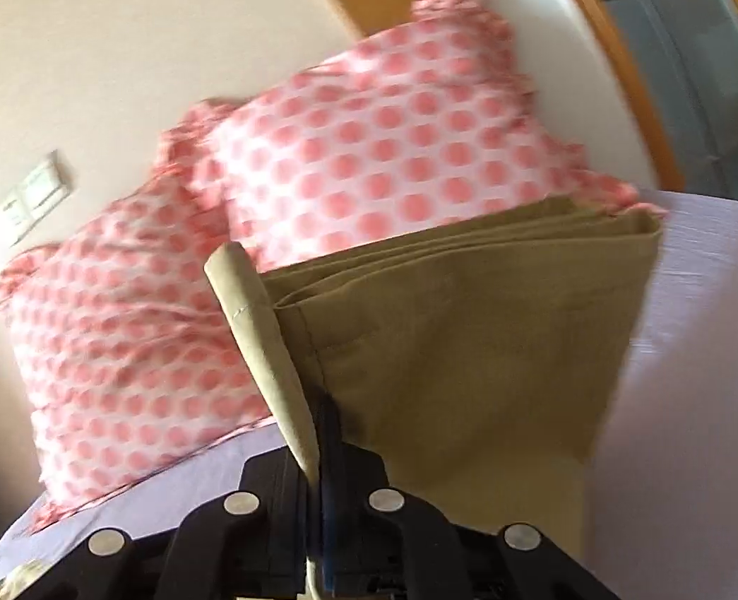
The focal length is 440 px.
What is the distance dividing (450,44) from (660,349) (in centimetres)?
39.7

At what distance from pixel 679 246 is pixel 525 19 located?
425 mm

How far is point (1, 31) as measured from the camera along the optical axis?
1.524ft

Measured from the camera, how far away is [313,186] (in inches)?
17.43

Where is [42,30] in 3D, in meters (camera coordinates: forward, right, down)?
(0.483, -0.542, -0.478)

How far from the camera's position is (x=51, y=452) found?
0.485 m

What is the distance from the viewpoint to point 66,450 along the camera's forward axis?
1.567ft

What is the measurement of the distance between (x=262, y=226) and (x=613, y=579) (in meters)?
0.484

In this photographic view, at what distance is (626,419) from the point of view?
0.731 ft

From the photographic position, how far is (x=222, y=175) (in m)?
0.531

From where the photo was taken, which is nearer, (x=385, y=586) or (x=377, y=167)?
(x=385, y=586)

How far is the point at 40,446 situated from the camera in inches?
19.71

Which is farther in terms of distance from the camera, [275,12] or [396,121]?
[275,12]

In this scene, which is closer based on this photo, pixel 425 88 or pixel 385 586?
pixel 385 586

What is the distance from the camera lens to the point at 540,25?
541mm

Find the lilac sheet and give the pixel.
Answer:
(737,412)

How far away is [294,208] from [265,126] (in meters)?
0.112

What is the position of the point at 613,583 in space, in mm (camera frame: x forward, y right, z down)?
(138, 112, 121)
